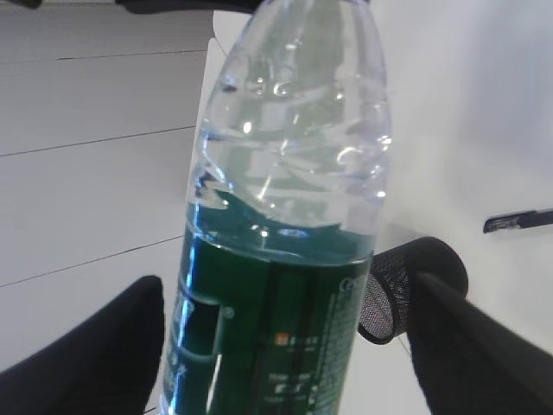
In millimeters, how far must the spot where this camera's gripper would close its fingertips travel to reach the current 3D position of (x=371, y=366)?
565

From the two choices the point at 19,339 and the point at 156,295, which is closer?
the point at 156,295

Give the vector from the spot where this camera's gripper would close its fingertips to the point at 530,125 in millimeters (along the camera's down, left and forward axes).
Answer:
(-86, -203, 228)

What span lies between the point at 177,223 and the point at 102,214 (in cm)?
20.2

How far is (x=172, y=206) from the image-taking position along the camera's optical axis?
1.254 metres

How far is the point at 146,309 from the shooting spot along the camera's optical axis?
0.344 ft

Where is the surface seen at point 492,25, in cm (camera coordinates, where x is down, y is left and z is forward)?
(-13.9, -17.9, 35.7)

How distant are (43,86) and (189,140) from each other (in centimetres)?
43.1

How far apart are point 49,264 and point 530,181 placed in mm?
1039

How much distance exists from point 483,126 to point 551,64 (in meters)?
0.075

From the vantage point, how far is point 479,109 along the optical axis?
0.384 metres

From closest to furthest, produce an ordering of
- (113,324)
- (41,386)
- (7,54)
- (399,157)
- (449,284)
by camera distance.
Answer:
(41,386), (113,324), (449,284), (399,157), (7,54)

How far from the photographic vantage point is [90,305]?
3.351 feet

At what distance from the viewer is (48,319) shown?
0.977 meters

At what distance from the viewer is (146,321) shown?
0.106 m

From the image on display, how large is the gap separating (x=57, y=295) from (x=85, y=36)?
72.5cm

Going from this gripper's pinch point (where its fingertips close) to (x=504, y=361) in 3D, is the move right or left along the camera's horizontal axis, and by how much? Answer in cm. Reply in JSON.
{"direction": "right", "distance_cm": 3.7}

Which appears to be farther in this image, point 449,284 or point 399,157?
point 399,157

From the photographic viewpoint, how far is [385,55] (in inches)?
18.37

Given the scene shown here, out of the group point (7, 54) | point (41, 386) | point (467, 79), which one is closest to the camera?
point (41, 386)

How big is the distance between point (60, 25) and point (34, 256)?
64.3 cm

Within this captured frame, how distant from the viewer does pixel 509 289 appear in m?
0.398

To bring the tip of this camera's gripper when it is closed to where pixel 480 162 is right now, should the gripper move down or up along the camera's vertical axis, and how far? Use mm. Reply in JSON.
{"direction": "up", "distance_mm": 59}

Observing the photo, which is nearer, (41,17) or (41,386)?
(41,386)

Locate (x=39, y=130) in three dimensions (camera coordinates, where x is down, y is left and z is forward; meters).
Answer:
(-0.168, 0.644, 1.161)

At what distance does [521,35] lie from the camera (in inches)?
13.31

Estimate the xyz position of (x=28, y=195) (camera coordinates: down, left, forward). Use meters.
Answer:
(0.007, 0.640, 1.102)
